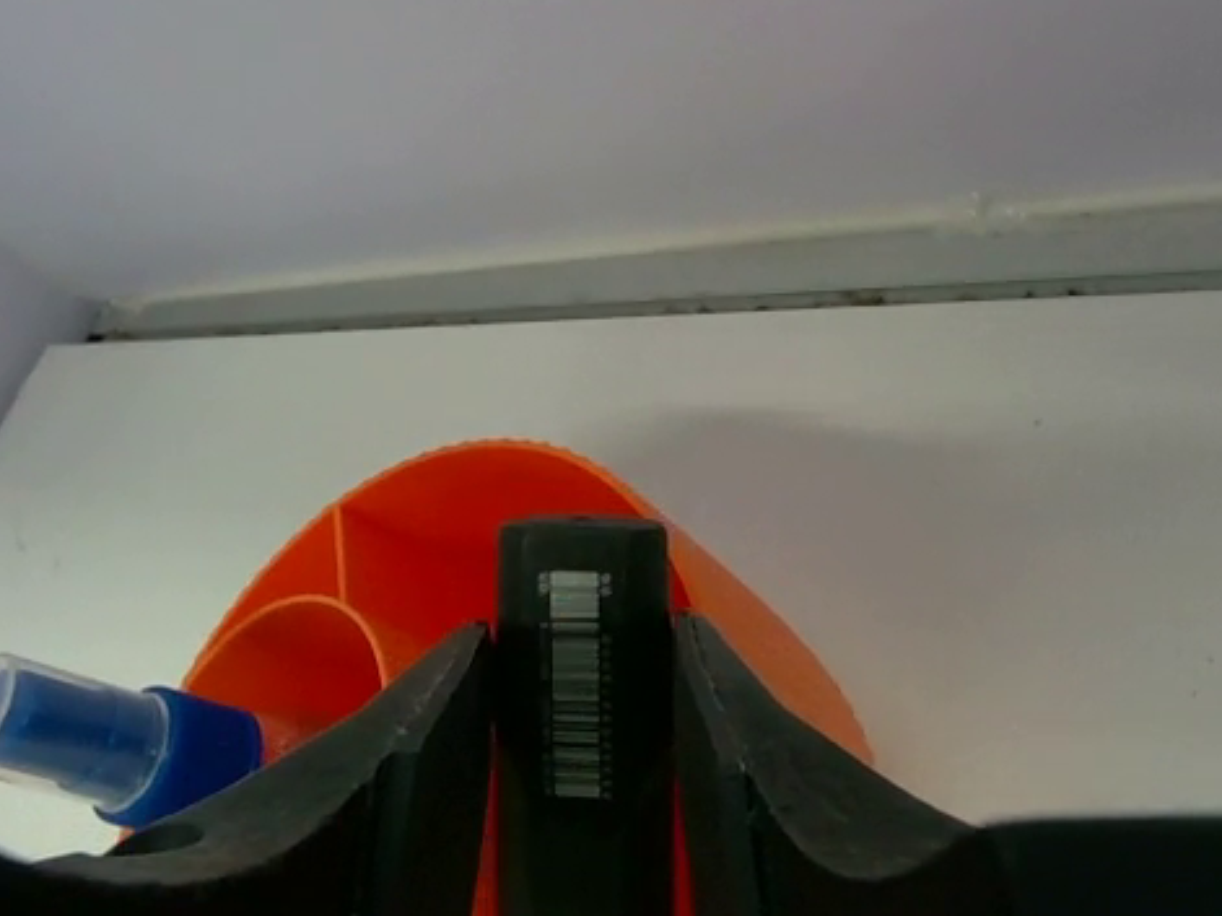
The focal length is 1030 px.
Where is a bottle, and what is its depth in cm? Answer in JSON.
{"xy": [89, 738], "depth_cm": 15.1}
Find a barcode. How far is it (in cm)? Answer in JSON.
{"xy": [585, 764], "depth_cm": 13.5}
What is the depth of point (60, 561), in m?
0.53
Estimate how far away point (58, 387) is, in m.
0.64
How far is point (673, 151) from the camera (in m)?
0.33
